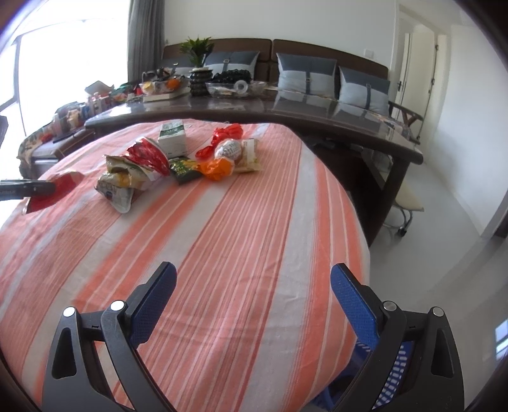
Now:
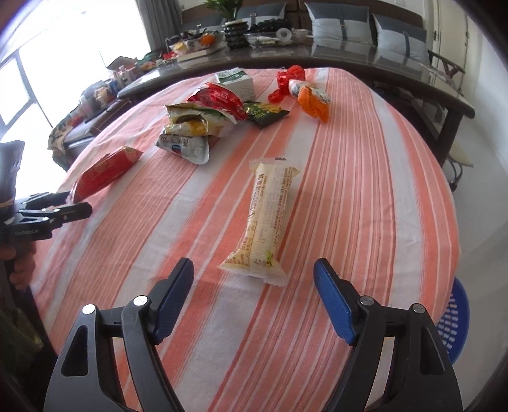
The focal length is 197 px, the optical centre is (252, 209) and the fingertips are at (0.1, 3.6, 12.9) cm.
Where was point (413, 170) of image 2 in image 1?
[317, 226]
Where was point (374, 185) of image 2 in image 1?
[264, 242]
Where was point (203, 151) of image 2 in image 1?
[127, 201]
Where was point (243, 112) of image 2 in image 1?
[166, 169]
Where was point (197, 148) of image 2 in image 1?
[123, 197]
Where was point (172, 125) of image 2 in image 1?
[108, 173]
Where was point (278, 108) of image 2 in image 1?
[201, 166]
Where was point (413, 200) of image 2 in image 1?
[307, 256]
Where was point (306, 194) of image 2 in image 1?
[198, 248]
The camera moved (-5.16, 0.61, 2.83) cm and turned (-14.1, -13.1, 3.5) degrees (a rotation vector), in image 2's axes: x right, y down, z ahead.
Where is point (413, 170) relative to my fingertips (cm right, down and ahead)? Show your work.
Match in image 1: (317, 226)
Lens distortion: too large to triangulate
Depth by eye: about 14.3 cm
Right of the camera: about 16.0 cm
Down from the camera: about -3.9 cm
Offset = (right, down, depth) - fingertips = (16.0, -3.9, 14.3) - (0.1, 3.6, 12.9) = (15.9, -7.5, 1.4) cm
Is that point where the fingertips would close? no
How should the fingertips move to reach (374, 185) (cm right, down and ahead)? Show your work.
Match in image 1: (264, 242)
Lens distortion: too large to triangulate
Depth by eye: about 14.4 cm
Right of the camera: about 10.5 cm
Down from the camera: about -2.1 cm
Offset = (right, down, depth) - fingertips = (10.5, -2.1, 14.4) - (0.1, 3.6, 12.9) = (10.4, -5.7, 1.5) cm
Is that point where the fingertips would close? no
